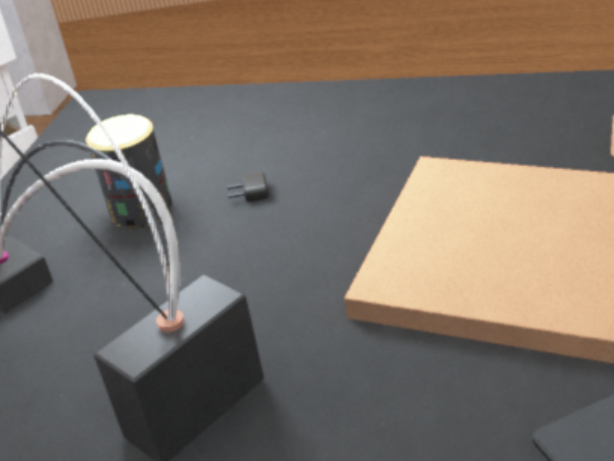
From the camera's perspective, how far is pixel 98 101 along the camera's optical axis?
1277 mm

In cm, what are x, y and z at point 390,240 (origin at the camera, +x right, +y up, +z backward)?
(8.2, -1.0, -85.7)

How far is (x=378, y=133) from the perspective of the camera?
1.085 metres

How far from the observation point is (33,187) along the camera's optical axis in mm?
764

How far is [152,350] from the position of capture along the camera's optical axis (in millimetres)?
661

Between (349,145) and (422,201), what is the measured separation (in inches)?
7.60

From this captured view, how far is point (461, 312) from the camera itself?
758 mm

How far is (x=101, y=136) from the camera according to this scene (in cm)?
93.9

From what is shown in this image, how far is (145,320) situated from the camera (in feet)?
2.270

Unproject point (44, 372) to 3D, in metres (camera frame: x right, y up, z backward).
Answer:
(-0.244, -0.132, -0.803)

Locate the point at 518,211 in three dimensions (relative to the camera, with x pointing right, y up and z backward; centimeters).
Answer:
(21.0, 1.9, -86.8)

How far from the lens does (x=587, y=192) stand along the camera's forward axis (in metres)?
0.879

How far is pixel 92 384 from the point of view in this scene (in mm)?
782
